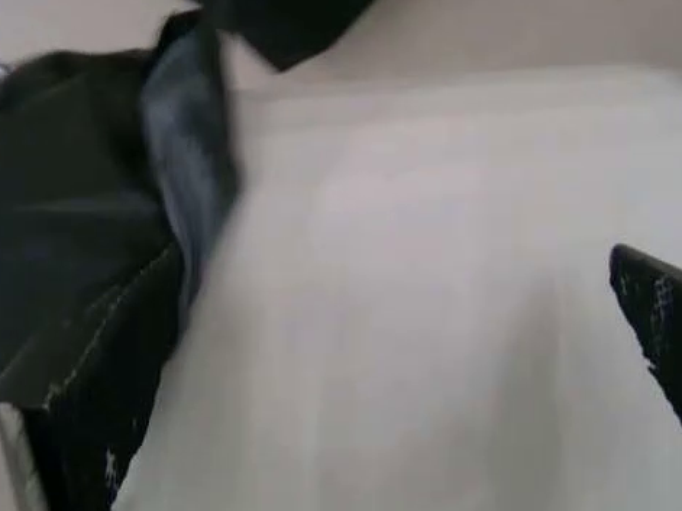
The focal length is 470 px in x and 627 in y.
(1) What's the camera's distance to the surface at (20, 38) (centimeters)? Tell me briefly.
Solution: 63.5cm from the camera.
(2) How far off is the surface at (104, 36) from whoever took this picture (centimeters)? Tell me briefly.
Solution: It's 61.1cm away.
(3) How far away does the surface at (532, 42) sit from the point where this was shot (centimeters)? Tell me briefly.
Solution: About 51.9cm.
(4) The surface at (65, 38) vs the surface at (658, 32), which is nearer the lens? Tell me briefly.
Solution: The surface at (658, 32) is nearer the lens.
